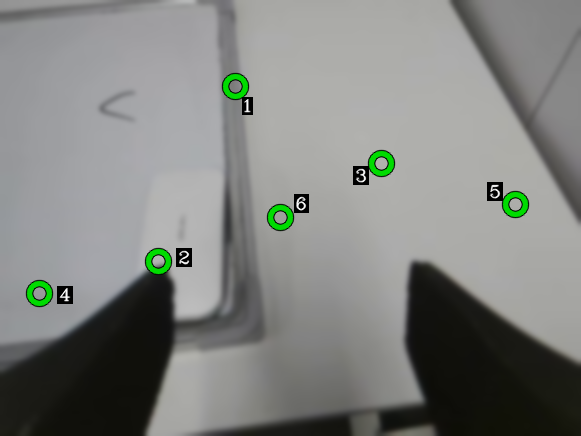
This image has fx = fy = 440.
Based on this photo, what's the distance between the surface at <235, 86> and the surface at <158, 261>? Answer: Around 25.0 centimeters.
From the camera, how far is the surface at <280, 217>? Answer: Approximately 40.7 centimeters.
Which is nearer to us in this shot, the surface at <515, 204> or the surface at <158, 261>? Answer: The closer one is the surface at <158, 261>.
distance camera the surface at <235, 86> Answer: Depth: 50.7 centimeters.
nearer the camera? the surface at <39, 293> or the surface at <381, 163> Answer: the surface at <39, 293>
